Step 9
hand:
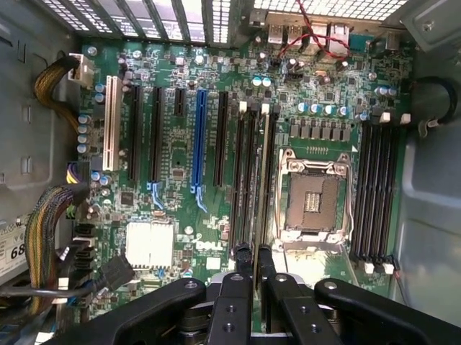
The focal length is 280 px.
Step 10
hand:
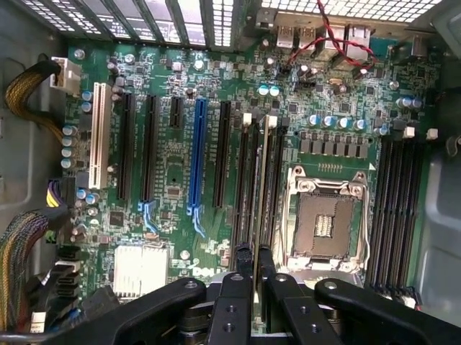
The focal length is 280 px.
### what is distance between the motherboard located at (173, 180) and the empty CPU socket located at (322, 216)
13.5 cm.

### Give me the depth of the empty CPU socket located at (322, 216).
25.2 cm.

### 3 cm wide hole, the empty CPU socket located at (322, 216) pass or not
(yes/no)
No.

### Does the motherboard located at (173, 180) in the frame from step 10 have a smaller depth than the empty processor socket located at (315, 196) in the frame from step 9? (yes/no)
Yes.

